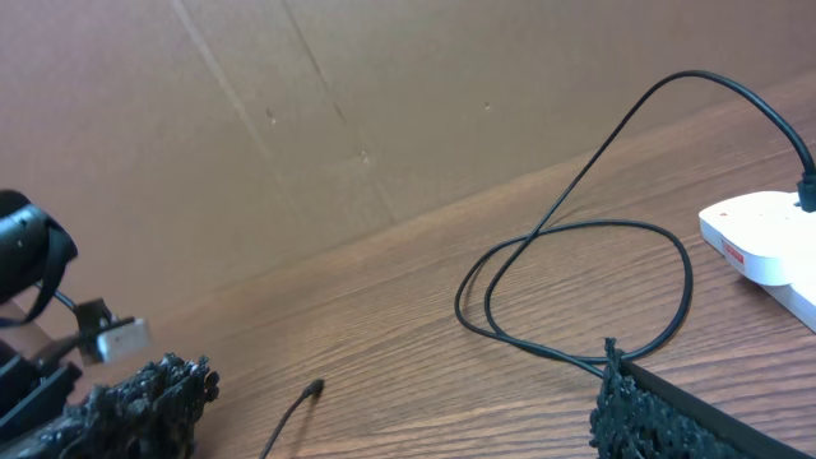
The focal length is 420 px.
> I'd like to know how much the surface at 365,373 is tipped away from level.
about 0 deg
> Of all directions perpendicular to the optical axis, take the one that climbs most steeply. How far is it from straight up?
about 24 deg
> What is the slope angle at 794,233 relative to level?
about 16 deg
